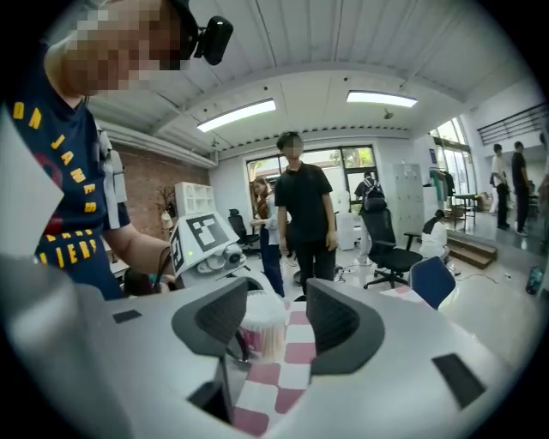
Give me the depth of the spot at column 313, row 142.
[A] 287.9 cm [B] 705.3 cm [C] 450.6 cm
A
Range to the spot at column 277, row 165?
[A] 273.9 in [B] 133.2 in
B
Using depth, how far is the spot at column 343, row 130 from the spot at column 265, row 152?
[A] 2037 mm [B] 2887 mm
A
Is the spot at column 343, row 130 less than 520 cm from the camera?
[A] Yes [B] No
A
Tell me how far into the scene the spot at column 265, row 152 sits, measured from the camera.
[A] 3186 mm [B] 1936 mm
A
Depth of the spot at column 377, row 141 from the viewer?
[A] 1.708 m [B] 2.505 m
B
